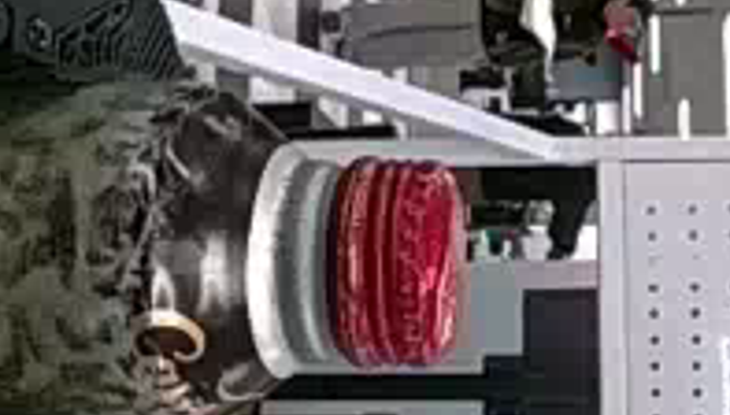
- point (483,283) depth (inches): 81.5
- point (331,72) depth (inches): 14.5
- point (235,61) to point (605,409) straight line (inches): 11.6
- point (201,16) depth (from camera) (inches): 12.5
- line length point (483,283) to point (201,16) (inches): 71.4
